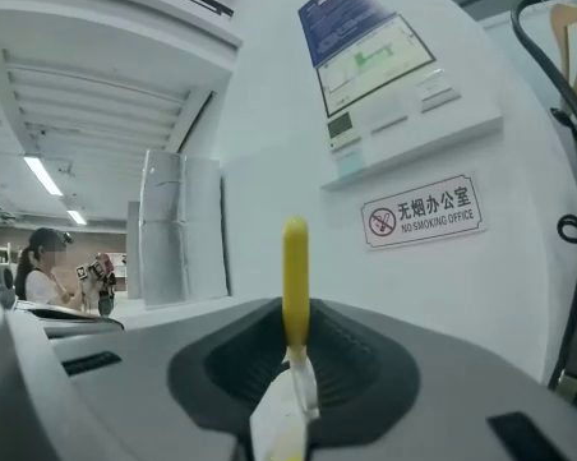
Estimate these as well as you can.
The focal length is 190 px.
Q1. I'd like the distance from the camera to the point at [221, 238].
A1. About 908mm from the camera.

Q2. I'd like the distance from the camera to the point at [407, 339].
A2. About 63mm from the camera.

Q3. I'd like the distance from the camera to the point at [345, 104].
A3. About 415mm from the camera.

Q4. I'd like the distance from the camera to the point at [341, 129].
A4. About 416mm from the camera.

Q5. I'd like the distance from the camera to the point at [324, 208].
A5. About 528mm from the camera.

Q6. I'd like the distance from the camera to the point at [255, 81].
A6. About 823mm from the camera.

